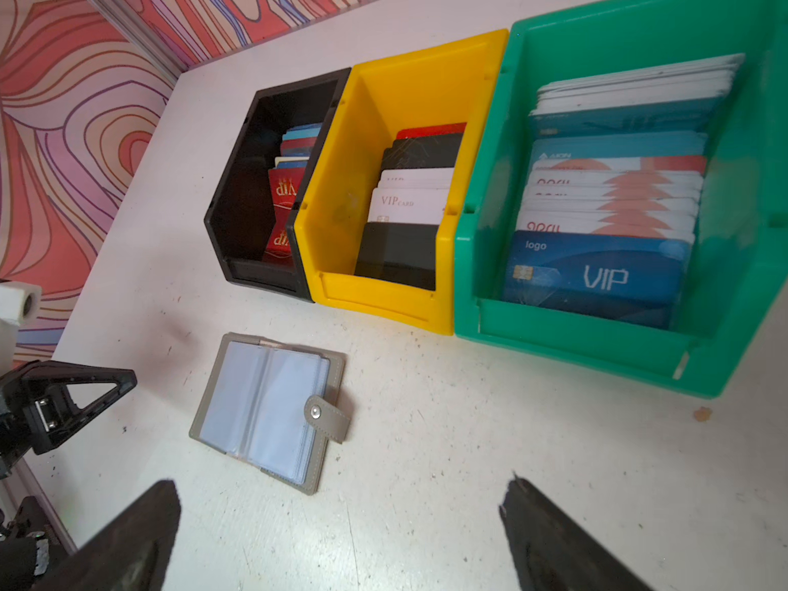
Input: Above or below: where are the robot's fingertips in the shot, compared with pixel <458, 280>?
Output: Below
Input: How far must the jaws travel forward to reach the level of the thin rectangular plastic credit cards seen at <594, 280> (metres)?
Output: About 0.131 m
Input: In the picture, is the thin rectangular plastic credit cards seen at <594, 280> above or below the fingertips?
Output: Above
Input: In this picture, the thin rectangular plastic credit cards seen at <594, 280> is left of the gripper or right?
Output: Right
